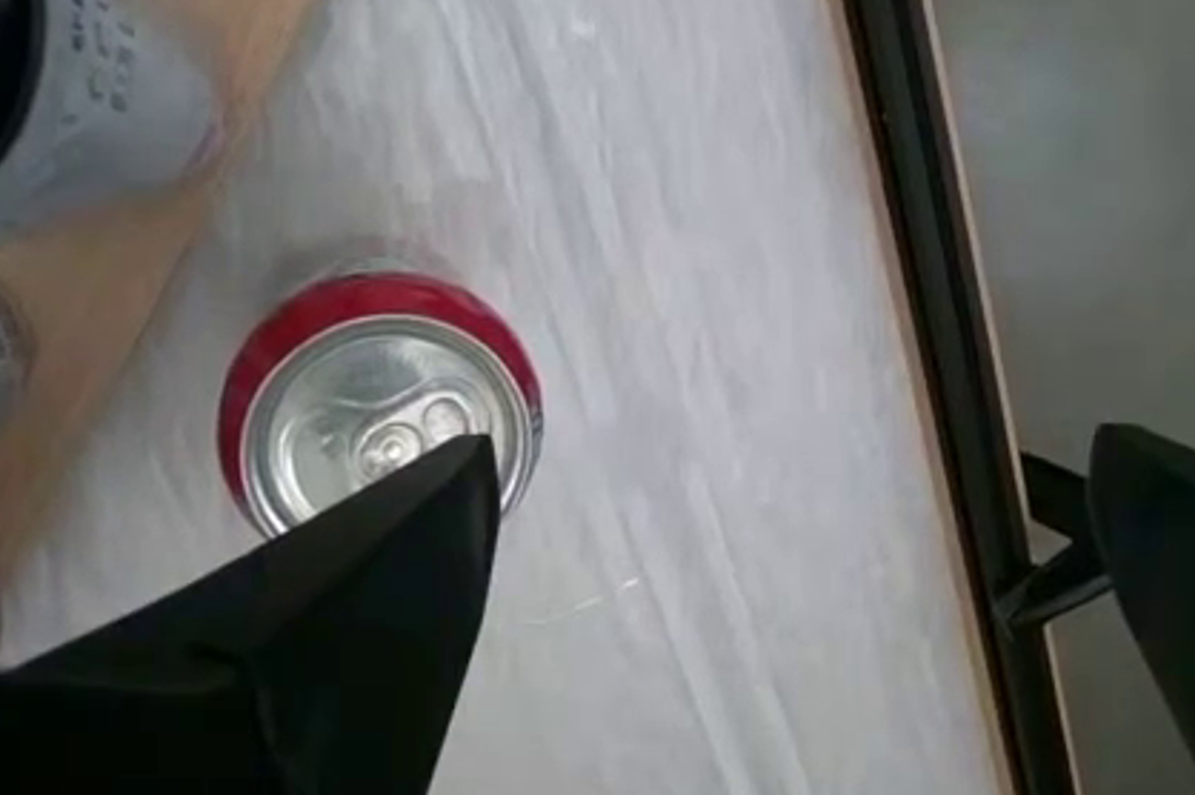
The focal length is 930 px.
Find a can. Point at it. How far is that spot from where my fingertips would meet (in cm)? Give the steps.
Where the fingertips would meet: pixel (793, 488), depth ≈ 10.9 cm
Can: pixel (378, 370), depth ≈ 17.9 cm
Ahead = object depth - fingertip depth = 17.9 - 10.9 = 7.0 cm
Right of the fingertips ≈ -7.3 cm
Down from the fingertips ≈ -1.1 cm
Distance = √(ahead² + right² + down²) = √(7.0² + (-7.3)² + (-1.1)²) = 10.2 cm
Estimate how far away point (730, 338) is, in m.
0.339
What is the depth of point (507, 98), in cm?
29.6
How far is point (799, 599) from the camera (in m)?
0.371
